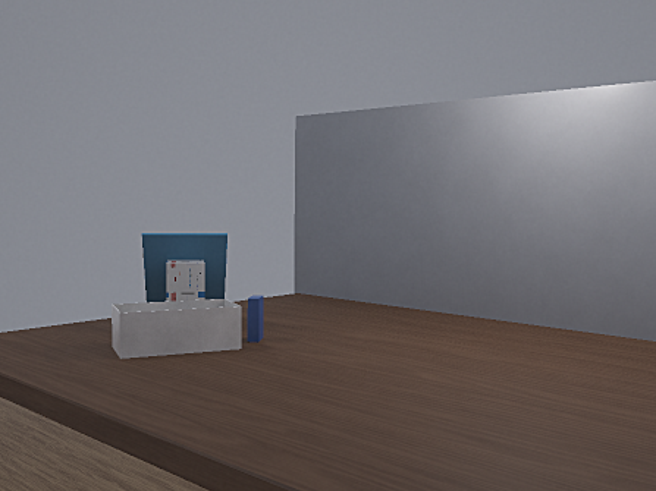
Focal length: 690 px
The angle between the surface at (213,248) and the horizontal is 50°.
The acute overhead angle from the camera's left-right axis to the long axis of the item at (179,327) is 24°.
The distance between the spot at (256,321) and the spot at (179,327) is 5 inches.
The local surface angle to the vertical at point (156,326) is 0°.
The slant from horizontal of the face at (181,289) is 90°.
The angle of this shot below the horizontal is 4°.
